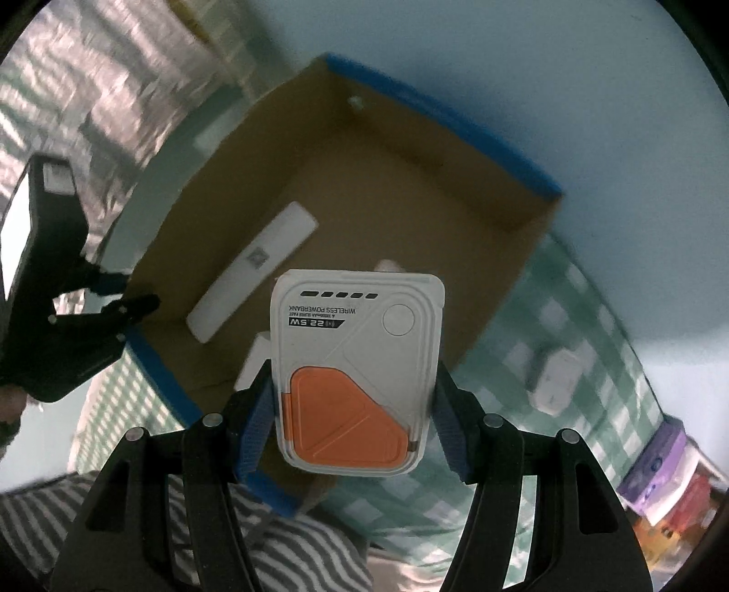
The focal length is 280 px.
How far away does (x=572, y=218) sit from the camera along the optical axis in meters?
0.206

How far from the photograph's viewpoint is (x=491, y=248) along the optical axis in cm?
25.3

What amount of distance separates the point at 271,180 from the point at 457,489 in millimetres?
383

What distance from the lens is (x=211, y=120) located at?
17.17 inches

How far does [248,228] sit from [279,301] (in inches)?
8.56

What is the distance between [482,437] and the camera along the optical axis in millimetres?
68

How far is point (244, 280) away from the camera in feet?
0.887

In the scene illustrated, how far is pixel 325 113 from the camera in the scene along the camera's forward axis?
0.242 meters

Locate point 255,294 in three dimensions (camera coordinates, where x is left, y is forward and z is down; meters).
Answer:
(0.102, 0.280, -0.001)

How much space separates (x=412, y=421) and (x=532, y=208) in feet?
0.609

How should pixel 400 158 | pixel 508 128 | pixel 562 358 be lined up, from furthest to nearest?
pixel 400 158 → pixel 562 358 → pixel 508 128

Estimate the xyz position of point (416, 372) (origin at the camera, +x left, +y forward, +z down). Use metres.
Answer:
(-0.022, 0.097, 0.028)

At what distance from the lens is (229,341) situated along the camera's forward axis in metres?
0.279

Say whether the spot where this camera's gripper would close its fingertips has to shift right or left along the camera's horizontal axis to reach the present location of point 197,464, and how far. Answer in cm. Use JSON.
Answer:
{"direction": "left", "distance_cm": 4.1}

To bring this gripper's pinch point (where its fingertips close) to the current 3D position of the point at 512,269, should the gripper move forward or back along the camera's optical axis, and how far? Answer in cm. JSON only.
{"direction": "forward", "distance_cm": 3.5}

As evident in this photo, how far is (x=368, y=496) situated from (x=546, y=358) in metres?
0.236

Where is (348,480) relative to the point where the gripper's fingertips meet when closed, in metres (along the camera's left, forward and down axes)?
(0.007, 0.127, 0.163)

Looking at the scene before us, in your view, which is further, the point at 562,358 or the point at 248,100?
the point at 248,100

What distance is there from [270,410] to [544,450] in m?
0.095

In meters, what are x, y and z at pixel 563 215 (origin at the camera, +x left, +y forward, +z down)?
(-0.207, 0.214, -0.079)

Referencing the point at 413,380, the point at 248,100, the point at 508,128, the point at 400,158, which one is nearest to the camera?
the point at 413,380

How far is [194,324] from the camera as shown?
0.904ft

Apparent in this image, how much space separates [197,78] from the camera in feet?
1.034

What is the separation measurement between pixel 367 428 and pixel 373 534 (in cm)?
27.9

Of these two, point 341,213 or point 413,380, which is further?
point 341,213

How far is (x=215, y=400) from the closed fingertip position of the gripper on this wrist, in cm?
15.7

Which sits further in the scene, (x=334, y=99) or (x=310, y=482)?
(x=334, y=99)
